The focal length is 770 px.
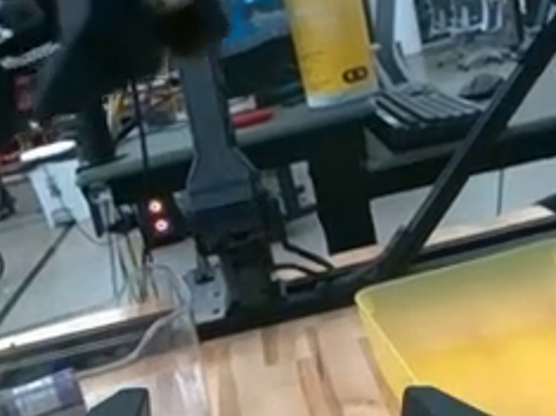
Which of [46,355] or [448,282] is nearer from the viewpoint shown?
[448,282]

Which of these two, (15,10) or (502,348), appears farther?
(502,348)

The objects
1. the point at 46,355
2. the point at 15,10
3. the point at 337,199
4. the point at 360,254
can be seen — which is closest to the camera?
the point at 15,10

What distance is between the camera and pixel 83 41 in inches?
14.17

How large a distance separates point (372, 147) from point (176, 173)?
0.293m

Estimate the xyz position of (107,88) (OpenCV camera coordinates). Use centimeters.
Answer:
(-8.3, -5.7, 36.9)

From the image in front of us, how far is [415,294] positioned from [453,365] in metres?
0.064

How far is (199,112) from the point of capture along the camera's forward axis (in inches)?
29.69

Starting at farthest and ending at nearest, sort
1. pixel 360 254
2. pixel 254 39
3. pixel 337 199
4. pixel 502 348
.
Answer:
pixel 254 39 > pixel 337 199 > pixel 360 254 > pixel 502 348

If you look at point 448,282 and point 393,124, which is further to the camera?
point 393,124

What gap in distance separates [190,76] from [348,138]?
0.403 metres

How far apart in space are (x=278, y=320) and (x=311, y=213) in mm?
402

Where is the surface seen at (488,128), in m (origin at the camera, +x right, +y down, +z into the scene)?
(0.198, -0.074, 0.760)

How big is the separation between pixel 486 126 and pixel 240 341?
12.31 inches

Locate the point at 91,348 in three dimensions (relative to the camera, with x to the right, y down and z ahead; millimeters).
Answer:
(-204, 153, 810)

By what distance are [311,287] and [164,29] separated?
45.7cm

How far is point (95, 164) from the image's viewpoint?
118.2 cm

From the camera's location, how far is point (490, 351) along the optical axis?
0.621 m

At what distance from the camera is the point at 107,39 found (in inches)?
14.56

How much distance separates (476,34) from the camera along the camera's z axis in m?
4.335

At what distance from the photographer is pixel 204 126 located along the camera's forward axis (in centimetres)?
75.3

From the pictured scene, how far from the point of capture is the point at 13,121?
407mm

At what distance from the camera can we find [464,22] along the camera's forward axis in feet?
14.205
